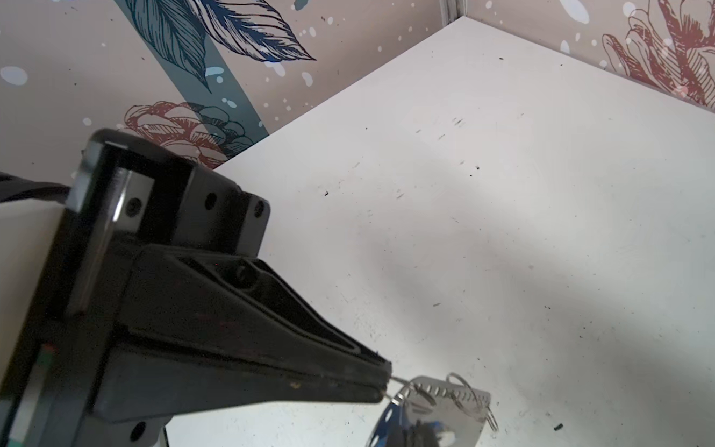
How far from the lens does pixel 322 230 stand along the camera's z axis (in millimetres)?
487

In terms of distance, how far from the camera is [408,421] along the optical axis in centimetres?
9.8

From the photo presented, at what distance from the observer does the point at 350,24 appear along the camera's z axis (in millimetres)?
700

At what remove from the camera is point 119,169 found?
0.122 m

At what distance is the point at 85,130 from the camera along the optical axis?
61.1 centimetres

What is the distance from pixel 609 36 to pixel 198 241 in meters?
0.632

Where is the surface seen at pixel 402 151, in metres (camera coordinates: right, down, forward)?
(0.070, -0.098, 0.531)

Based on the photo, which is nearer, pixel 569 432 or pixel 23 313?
pixel 23 313

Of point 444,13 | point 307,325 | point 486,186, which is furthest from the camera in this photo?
point 444,13

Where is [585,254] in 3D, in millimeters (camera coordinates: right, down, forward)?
(239, 31, 347)

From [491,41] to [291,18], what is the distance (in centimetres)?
35.2

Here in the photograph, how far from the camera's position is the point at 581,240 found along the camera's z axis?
0.358 metres

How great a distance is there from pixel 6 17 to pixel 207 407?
24.34 inches

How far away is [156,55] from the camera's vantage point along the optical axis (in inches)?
23.64

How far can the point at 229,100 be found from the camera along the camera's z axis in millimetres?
677

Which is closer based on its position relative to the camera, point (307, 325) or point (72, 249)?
point (72, 249)

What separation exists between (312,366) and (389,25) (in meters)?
0.748

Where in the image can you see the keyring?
(460, 401)
